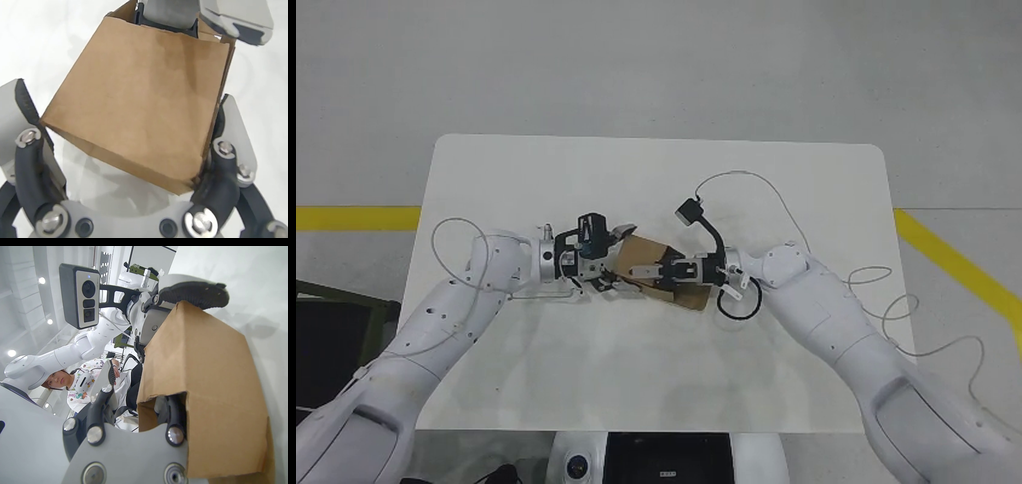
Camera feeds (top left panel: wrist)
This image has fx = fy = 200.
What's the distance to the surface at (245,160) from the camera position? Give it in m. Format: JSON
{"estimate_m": 0.09}
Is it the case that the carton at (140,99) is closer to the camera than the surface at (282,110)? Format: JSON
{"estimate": true}
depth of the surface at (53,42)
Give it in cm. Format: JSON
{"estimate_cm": 22}
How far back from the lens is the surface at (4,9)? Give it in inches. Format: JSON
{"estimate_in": 10}
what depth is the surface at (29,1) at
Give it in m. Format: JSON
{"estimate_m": 0.26}
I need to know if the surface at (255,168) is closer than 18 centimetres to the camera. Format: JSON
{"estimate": true}
